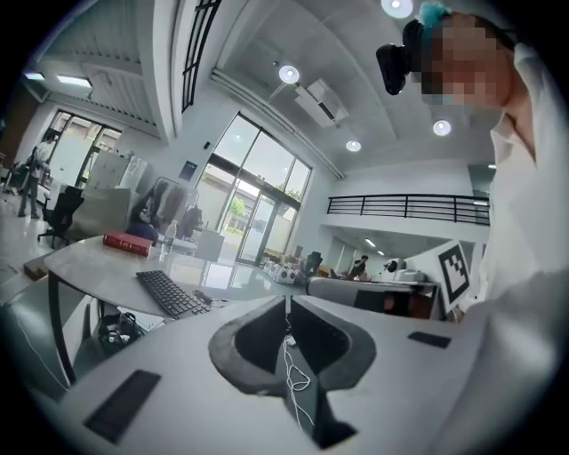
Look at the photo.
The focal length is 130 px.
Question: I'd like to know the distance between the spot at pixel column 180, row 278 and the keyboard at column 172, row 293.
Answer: 0.6 feet

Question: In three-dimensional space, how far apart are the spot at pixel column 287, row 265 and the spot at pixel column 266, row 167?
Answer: 10.6 feet

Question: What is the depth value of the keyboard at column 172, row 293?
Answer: 1.2 feet

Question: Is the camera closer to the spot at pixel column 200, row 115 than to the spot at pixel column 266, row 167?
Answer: yes

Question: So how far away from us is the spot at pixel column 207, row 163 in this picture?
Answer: 10.1 feet

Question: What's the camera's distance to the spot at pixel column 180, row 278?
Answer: 1.7 feet

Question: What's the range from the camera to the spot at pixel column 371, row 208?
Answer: 13.3 feet

